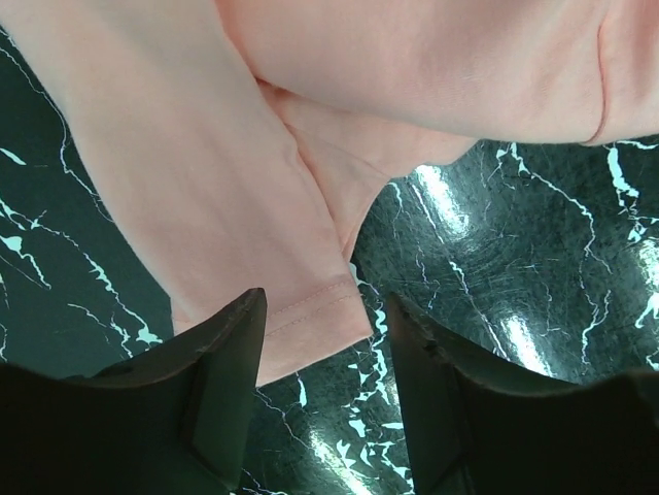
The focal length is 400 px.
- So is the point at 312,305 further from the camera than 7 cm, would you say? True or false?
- true
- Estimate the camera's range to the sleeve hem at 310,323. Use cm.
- 17.1 cm
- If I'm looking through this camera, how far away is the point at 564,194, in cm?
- 16.8 cm
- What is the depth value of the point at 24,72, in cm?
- 14.8 cm
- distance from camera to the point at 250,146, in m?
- 0.142 m
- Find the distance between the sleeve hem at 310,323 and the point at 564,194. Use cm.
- 12.1 cm
